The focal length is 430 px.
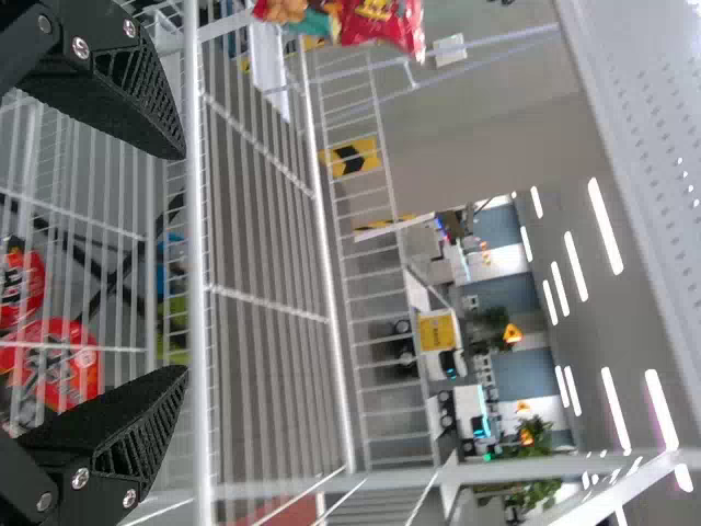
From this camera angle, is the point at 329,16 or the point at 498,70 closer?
the point at 329,16

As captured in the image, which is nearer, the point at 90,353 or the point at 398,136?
the point at 90,353

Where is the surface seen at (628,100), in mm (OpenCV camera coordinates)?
(304, -179, 476)

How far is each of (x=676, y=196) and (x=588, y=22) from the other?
0.775 feet

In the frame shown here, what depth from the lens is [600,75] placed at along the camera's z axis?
491 mm

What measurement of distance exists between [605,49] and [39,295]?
0.830 meters

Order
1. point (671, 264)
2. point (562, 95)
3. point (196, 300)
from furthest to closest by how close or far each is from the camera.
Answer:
point (562, 95) → point (671, 264) → point (196, 300)

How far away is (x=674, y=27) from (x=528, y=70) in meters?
1.227

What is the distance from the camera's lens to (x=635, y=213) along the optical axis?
444 mm

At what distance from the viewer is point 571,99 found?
60.72 inches

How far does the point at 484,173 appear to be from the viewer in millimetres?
2009

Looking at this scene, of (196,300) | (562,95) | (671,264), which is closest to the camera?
(196,300)

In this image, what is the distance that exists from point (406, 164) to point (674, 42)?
1380mm

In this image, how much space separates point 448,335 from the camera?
183.46 inches

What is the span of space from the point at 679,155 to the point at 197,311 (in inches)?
19.47

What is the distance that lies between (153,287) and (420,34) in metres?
0.510

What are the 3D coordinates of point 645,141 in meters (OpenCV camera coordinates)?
(0.312, -0.128, 0.460)

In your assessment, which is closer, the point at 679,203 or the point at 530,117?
the point at 679,203

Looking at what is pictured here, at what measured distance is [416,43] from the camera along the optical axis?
0.567 m

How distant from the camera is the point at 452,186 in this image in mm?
2108

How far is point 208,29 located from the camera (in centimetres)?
70.0

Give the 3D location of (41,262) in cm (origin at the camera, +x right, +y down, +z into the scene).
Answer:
(-47.2, 0.3, 64.2)

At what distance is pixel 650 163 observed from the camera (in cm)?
45.4
